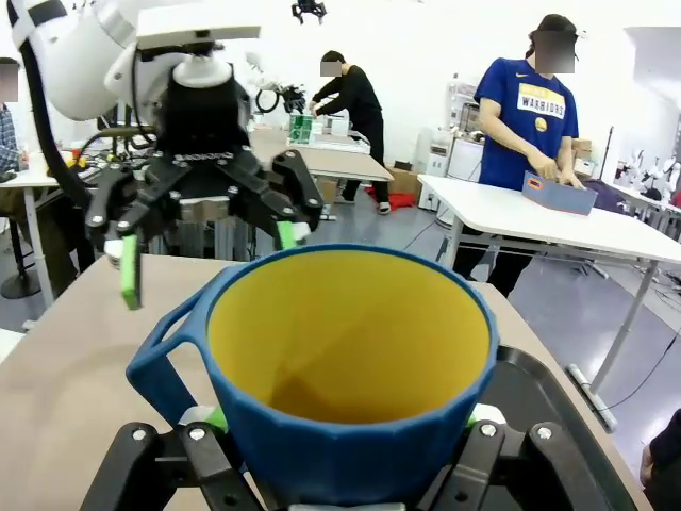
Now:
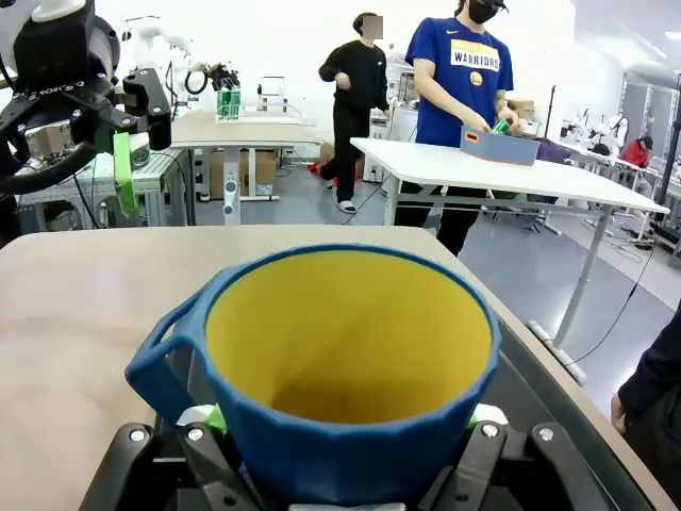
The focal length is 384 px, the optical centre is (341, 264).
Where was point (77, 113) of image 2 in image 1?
[233, 190]
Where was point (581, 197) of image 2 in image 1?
[631, 253]
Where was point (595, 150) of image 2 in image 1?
[647, 195]
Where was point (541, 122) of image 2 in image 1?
[597, 163]
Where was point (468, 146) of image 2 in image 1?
[530, 192]
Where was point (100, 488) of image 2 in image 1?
on the gripper
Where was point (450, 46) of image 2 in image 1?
[518, 89]
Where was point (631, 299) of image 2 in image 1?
[670, 350]
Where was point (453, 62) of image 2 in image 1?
[520, 106]
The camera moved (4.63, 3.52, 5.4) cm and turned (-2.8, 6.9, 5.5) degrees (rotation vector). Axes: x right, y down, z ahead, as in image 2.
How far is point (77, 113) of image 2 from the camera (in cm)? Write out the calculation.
Match in image 1: (233, 190)
Lens distortion: too large to triangulate
Depth by eye ≈ 17.0 cm
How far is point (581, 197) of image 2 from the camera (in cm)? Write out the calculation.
Match in image 1: (631, 253)
Lens distortion: too large to triangulate
Depth by eye ≈ 97.5 cm
